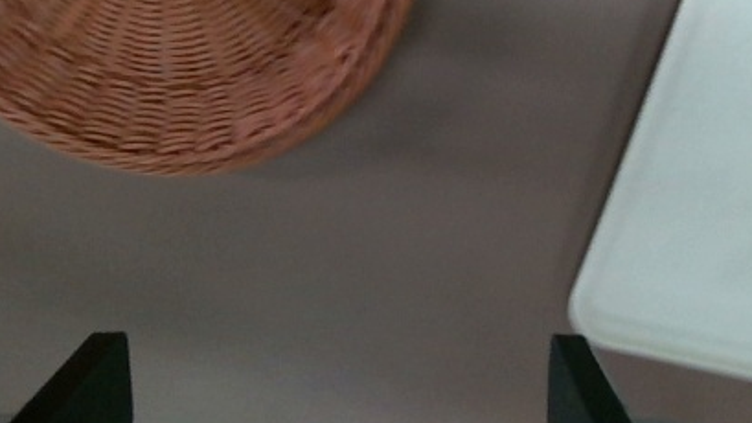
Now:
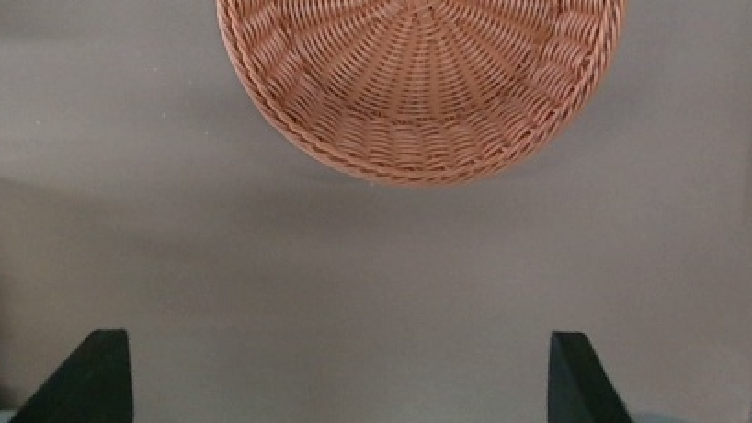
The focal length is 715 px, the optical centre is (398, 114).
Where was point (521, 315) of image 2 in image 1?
[254, 341]
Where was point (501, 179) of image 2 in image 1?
[248, 176]
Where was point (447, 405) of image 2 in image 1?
[155, 419]
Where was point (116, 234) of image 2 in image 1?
out of view
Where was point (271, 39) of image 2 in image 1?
out of view
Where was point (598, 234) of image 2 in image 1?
[363, 271]
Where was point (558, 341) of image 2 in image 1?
on the gripper
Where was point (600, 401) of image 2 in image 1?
on the gripper
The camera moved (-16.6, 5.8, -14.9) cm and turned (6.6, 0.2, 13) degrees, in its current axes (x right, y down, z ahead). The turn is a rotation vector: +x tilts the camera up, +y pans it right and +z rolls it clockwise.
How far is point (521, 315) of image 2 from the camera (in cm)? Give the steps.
Match in image 1: (254, 341)
Lens distortion: small
Without the rotation = (254, 341) rotated by (-6.6, -0.2, -13) degrees = (312, 464)
Disparity in x = 312 - 521 = -209 px
Pixels from centre = 312 - 398 = -86 px
Depth = (focal length * move right - pixels from centre * move ahead) / disparity = (715 * (-16.6) - (-86) * (-14.9)) / (-209) = (-11869 - 1281.4) / (-209) = -13150.4 / (-209) = 62.9 cm
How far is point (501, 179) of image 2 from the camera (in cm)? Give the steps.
Match in image 1: (248, 176)
Lens distortion: small
Without the rotation = (248, 176) rotated by (-6.6, -0.2, -13) degrees = (270, 293)
Disparity in x = 270 - 501 = -231 px
Pixels from centre = 270 - 398 = -128 px
Depth = (focal length * move right - pixels from centre * move ahead) / disparity = (715 * (-16.6) - (-128) * (-14.9)) / (-231) = (-11869 - 1907.2) / (-231) = -13776.2 / (-231) = 59.6 cm
